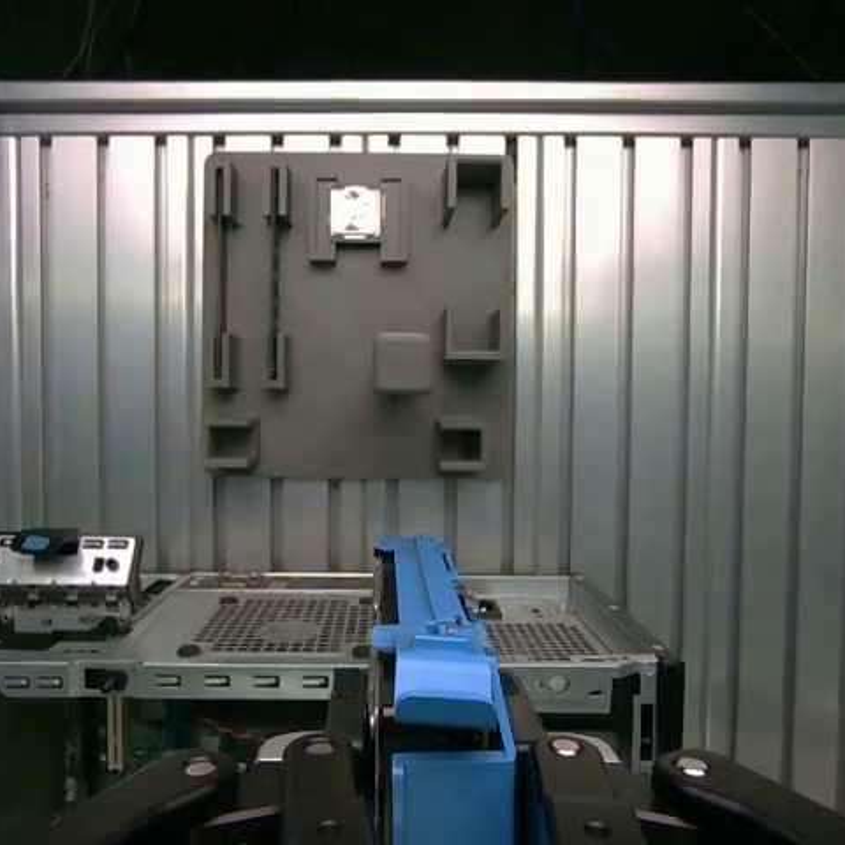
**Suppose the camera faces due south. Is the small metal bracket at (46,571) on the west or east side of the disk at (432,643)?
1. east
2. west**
1

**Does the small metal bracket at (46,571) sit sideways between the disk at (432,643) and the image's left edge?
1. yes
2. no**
1

